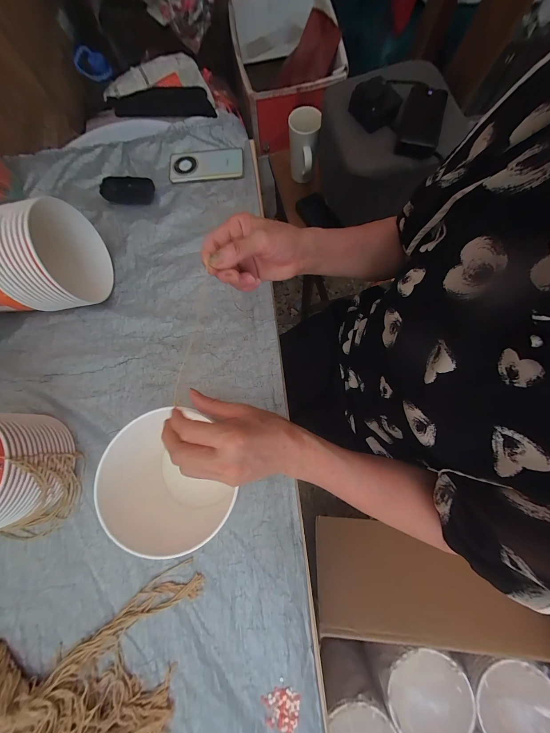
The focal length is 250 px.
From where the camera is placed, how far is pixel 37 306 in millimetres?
419

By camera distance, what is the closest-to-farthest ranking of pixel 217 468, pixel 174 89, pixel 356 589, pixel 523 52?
pixel 217 468, pixel 356 589, pixel 174 89, pixel 523 52

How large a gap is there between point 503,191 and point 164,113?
977 millimetres

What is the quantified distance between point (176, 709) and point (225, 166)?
3.110ft

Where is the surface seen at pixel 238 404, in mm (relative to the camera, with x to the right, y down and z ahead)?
(-41, 43, 287)

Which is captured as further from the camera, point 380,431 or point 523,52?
point 523,52

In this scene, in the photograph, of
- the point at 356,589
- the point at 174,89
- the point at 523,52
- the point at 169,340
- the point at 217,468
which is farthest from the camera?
the point at 523,52

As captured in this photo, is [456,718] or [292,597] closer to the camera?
[292,597]

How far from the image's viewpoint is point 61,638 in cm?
37.5

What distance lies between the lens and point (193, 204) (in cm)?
53.5

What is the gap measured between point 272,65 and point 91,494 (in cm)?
187.4

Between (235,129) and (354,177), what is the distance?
0.302 m

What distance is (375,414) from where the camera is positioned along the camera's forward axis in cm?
38.4

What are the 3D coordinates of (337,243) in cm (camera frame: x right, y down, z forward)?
(8.5, -16.6, 34.3)

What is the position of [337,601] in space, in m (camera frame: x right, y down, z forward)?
(0.141, 0.529, 0.570)

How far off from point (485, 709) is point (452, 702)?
59 millimetres

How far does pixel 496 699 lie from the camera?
18.96 inches

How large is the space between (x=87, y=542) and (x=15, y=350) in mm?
368

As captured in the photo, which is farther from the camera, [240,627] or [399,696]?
[399,696]

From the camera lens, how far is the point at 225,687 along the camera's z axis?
0.356m

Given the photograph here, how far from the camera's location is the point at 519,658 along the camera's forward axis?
480 millimetres

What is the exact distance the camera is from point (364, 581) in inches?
24.20

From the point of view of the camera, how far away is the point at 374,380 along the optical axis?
378 mm
